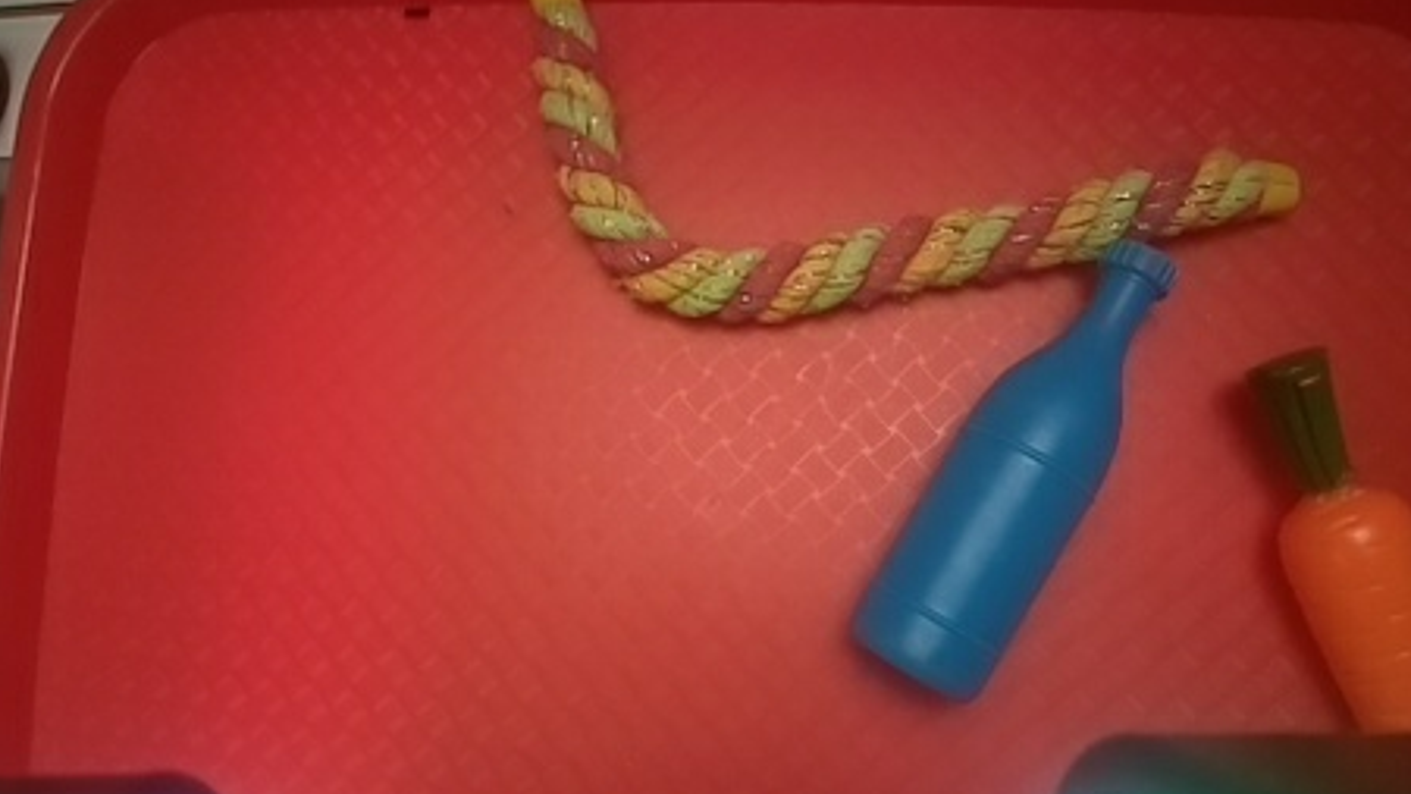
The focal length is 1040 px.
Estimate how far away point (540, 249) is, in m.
0.27
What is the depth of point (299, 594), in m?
0.27
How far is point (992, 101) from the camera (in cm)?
25.2
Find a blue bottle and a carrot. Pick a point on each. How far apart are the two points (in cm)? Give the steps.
Blue bottle: pixel (1008, 494), depth ≈ 22.0 cm
Carrot: pixel (1362, 582), depth ≈ 21.1 cm
Gap in the image plane ≈ 7.7 cm
Depth gap = 22.0 - 21.1 = 0.9 cm
Straight-line distance = √(gap in the image plane² + depth gap²) = √(7.7² + 0.9²) = 7.8 cm
